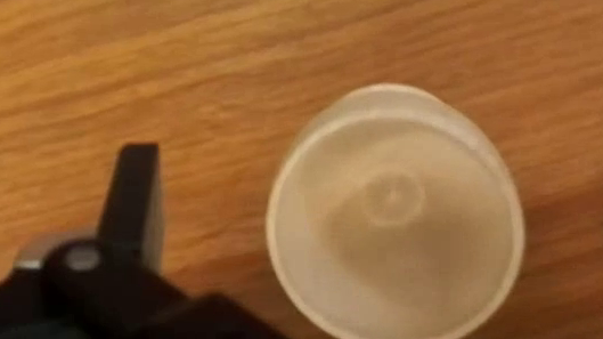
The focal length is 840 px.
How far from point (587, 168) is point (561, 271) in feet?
0.088

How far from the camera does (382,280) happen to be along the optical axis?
0.169m

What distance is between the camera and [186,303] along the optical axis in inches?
3.88

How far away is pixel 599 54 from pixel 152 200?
4.77 inches

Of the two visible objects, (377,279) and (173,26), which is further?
(173,26)

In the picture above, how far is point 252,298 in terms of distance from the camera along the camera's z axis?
0.745 feet

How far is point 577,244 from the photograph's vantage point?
214mm

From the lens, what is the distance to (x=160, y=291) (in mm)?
105

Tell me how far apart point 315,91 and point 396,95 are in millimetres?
28

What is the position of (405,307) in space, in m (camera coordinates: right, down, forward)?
(0.020, 0.026, 0.167)

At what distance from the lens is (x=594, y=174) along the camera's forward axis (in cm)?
20.9

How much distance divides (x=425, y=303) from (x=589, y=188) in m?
0.067

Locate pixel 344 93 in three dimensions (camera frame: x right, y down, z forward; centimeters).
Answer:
(1.1, -1.9, 21.2)

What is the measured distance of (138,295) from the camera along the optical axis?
105 mm

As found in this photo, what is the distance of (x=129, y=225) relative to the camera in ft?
0.413

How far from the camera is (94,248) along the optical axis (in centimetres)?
11.7

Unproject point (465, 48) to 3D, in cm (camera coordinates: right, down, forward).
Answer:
(4.0, -3.0, 20.6)

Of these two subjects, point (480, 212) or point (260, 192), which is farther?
point (260, 192)

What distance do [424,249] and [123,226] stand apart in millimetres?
66

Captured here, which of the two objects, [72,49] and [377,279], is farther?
[72,49]

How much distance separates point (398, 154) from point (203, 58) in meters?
0.069
